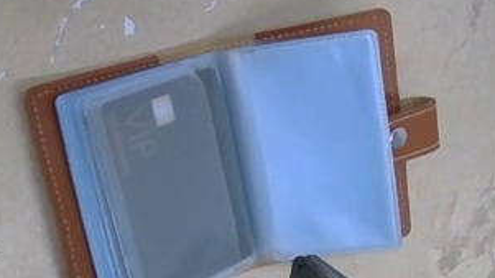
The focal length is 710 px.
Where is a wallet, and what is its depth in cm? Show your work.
Position in the image: (226, 147)
Endpoints: (54, 213), (435, 116)
Size in pixels = √((435 - 54)² + (213 - 116)²) = 393 px
Physical size ≈ 16.2 cm
Depth = focal length × physical size / size in pixels = 710 × 16.2 / 393 = 29.3 cm
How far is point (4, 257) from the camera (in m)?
0.271
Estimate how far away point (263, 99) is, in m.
0.292
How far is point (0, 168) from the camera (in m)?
0.265
